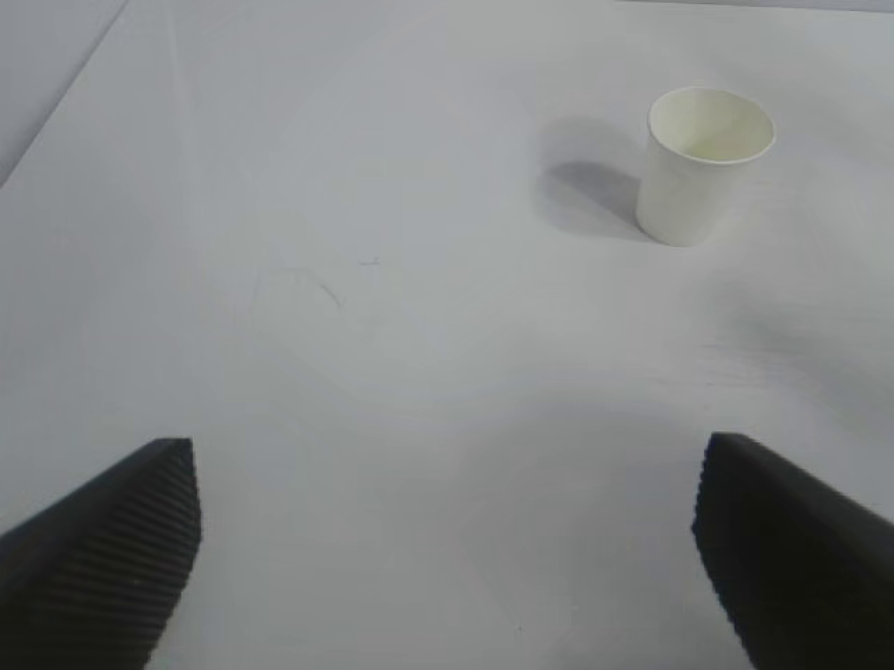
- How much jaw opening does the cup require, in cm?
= 6.3
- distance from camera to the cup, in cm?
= 48.1
